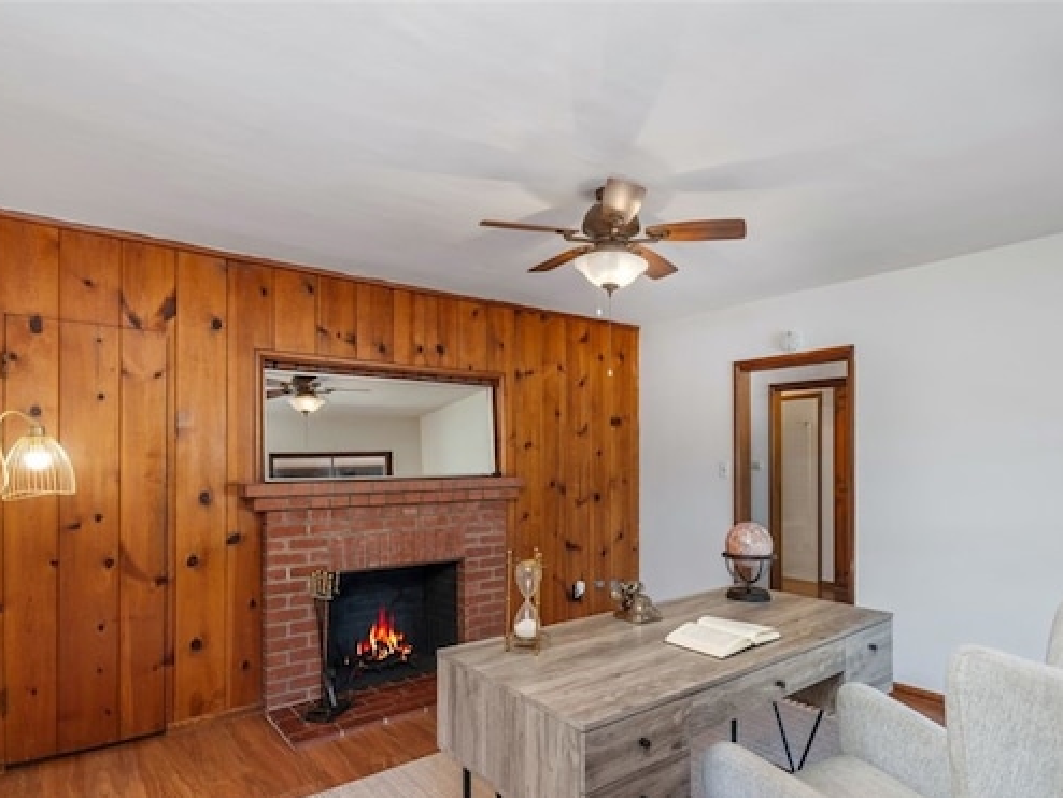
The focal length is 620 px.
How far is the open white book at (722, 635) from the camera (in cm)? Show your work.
Edges: (665, 638), (781, 635)
True size ≈ 36.4 cm
Size in pixels = √((781 − 665)² + (638 − 635)²) = 116 px
Depth = focal length × true size ÷ size in pixels = 620 × 36.4 ÷ 116 = 194.6 cm
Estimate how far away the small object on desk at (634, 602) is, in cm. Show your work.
Edges: (613, 613), (660, 613)
True size ≈ 16.7 cm
Size in pixels = 660 − 613 = 47 px
Depth = focal length × true size ÷ size in pixels = 620 × 16.7 ÷ 47 = 220.3 cm
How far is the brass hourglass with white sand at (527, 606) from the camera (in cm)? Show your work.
Edges: (533, 551), (532, 649)
True size ≈ 30.0 cm
Size in pixels = √((533 − 532)² + (649 − 551)²) = 98 px
Depth = focal length × true size ÷ size in pixels = 620 × 30.0 ÷ 98 = 189.8 cm
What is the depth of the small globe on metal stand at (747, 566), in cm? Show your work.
Edges: (750, 521), (744, 601)
True size ≈ 31.7 cm
Size in pixels = √((750 − 744)² + (601 − 521)²) = 80 px
Depth = focal length × true size ÷ size in pixels = 620 × 31.7 ÷ 80 = 245.7 cm
